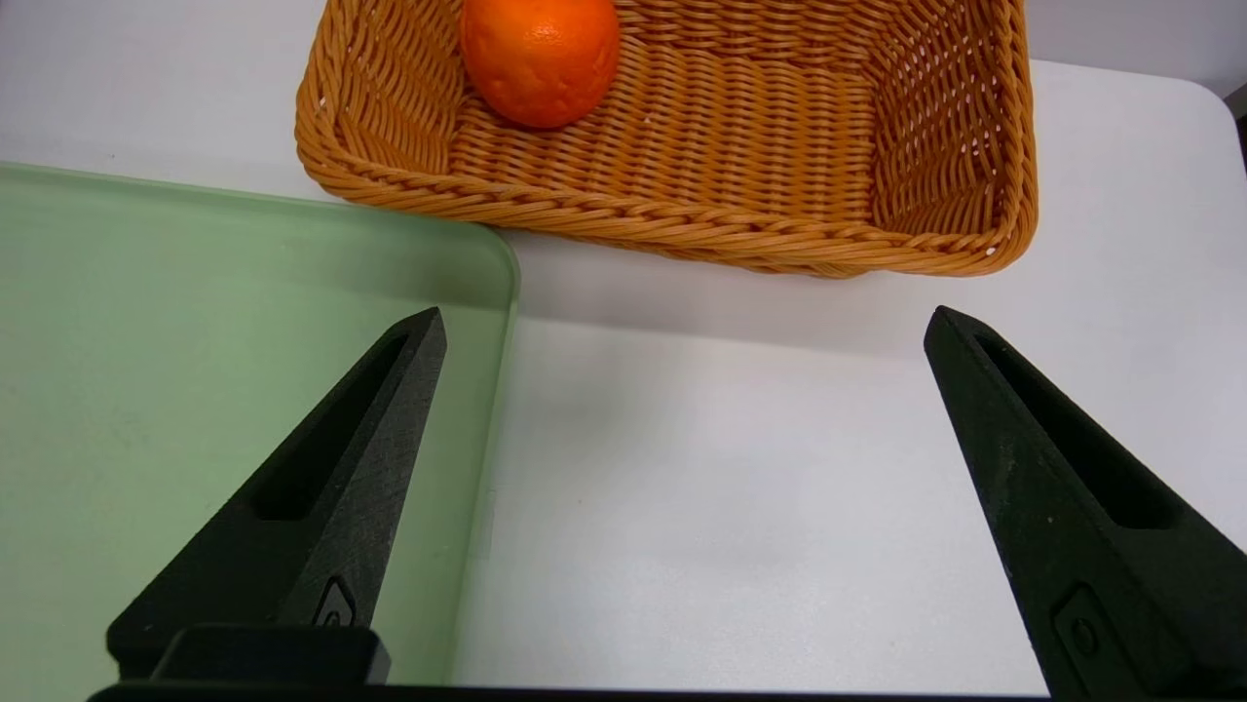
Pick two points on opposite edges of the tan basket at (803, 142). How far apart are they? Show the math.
Actual size ~ 29.5 cm
Edge pixels: (296, 138), (1032, 138)
Apparent size = 1032 - 296 = 736 px
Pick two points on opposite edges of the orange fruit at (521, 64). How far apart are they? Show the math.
Actual size ~ 7.0 cm
Edge pixels: (465, 64), (617, 64)
Apparent size = 617 - 465 = 152 px
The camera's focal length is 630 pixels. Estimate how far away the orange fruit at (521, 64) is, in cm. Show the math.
Depth = focal length * actual size / apparent size = 630 * 7.0 / 152 = 29.0 cm
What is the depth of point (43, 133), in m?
0.330
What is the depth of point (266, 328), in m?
0.305
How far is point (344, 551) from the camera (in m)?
0.073
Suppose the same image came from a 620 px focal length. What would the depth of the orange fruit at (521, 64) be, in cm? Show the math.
Depth = focal length * actual size / apparent size = 620 * 7.0 / 152 = 28.6 cm
